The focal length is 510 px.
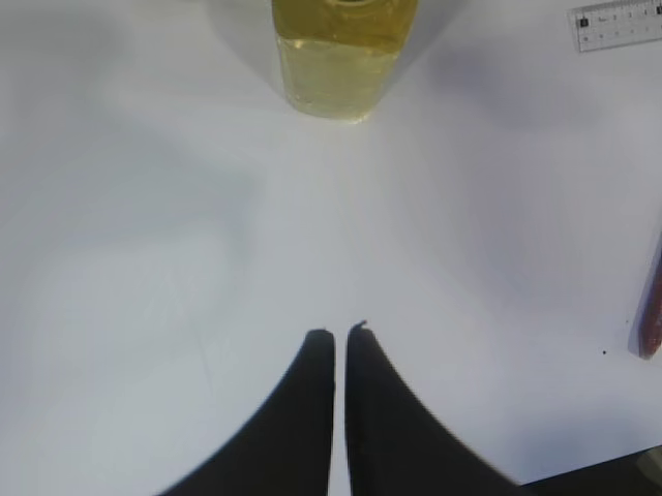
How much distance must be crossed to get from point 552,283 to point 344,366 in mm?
270

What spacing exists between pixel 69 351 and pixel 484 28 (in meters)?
0.34

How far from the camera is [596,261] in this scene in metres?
0.34

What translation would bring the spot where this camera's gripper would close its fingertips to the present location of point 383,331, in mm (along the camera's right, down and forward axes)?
(32, 33, 211)

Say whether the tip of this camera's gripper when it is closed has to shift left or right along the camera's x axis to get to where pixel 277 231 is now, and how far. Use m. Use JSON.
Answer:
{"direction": "left", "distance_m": 0.037}

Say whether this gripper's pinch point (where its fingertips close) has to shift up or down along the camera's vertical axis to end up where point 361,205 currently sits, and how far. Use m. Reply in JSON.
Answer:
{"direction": "up", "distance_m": 0.049}

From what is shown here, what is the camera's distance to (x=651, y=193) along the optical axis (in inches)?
13.39

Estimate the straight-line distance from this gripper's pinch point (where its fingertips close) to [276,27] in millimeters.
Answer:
151

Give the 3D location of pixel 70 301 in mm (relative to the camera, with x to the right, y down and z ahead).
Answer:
(-164, 44, 323)

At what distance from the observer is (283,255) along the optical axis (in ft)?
1.08

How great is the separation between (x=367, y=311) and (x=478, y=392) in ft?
0.29

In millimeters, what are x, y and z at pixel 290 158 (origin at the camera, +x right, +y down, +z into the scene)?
(-27, -47, 330)

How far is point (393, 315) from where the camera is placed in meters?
0.33

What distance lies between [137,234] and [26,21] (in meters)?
0.15

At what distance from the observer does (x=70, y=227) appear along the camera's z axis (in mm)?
324

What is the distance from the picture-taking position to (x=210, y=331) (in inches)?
12.87

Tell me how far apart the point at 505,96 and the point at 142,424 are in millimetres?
315

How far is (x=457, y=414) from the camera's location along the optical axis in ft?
1.09

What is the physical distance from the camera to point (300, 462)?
0.07 meters

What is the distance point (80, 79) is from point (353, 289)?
0.22 meters

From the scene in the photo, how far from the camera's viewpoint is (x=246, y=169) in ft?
1.08

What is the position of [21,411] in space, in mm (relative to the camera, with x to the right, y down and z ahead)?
(-195, 113, 322)
